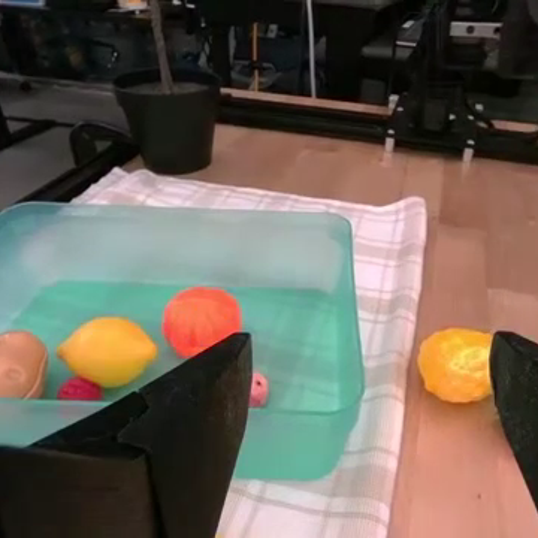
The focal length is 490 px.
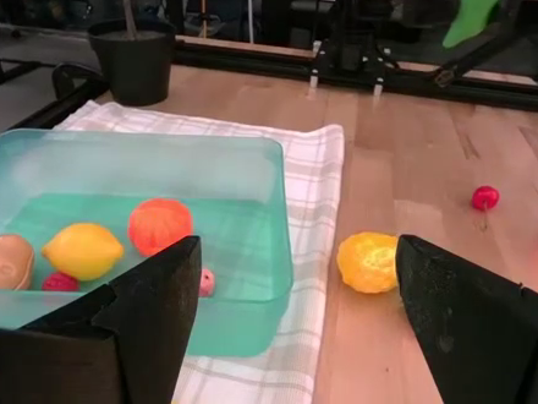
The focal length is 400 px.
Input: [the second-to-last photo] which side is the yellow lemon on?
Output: left
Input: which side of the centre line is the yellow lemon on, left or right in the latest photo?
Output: left
